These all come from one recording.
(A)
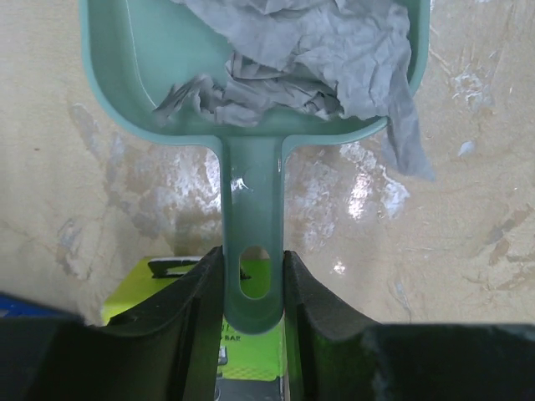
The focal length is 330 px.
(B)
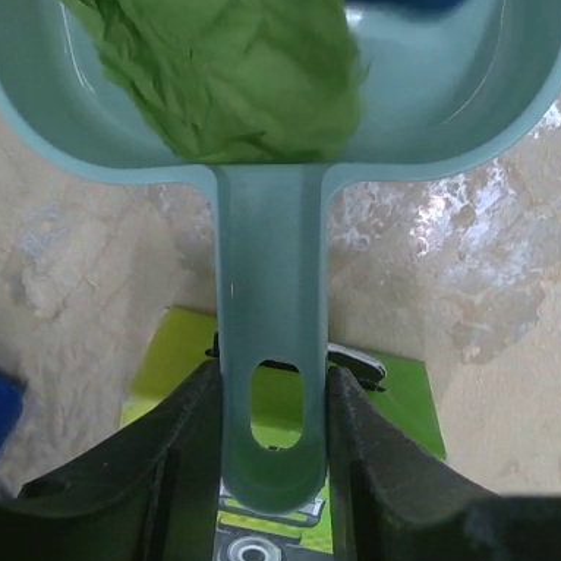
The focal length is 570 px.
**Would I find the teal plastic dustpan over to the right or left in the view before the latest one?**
left

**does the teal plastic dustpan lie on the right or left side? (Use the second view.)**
right

